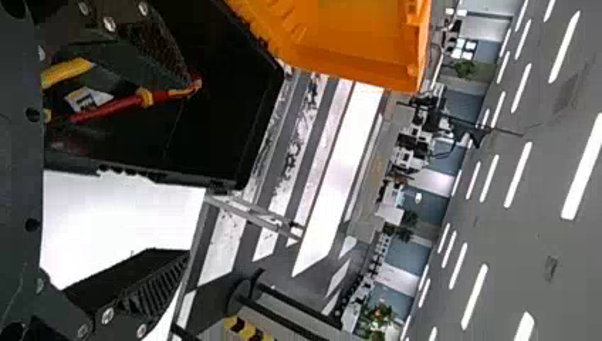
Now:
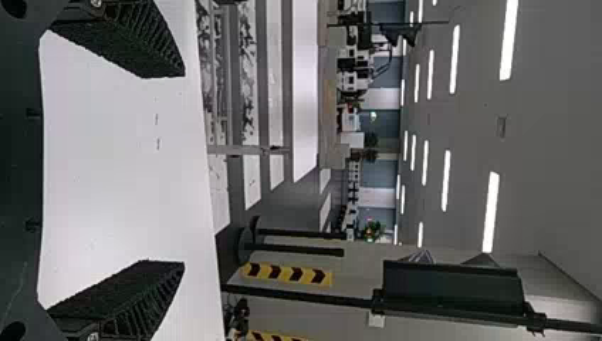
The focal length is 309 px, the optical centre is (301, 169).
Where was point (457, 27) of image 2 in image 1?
[529, 144]
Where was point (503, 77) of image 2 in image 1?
[565, 215]
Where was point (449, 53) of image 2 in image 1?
[514, 165]
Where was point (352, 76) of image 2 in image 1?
[409, 153]
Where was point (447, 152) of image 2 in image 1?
[484, 267]
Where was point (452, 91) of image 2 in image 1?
[506, 205]
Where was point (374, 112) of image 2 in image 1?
[420, 194]
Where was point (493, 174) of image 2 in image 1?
[527, 316]
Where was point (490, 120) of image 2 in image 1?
[539, 254]
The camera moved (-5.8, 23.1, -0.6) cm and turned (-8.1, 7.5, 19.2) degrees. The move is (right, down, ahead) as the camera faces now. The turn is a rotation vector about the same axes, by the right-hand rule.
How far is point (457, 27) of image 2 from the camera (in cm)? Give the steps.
In image 1: (529, 144)
Lens distortion: small
Without the rotation = (529, 144) rotated by (8.1, -7.5, -19.2) degrees = (453, 39)
Disparity in y = 39 - 27 = 12 px
Pixels from centre = 39 - 169 = -130 px
Depth = (focal length × move down - pixels from centre × move ahead) / disparity = (309 × 23.1 - (-130) × (-0.6)) / 12 = (7137.9 - 78) / 12 = 7059.9 / 12 = 588.3 cm
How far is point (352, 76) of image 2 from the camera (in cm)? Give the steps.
In image 1: (409, 153)
Lens distortion: small
Without the rotation = (409, 153) rotated by (8.1, -7.5, -19.2) degrees = (350, 83)
Disparity in y = 83 - 76 = 7 px, too small to triangulate
Depth by eye ≈ 919.0 cm
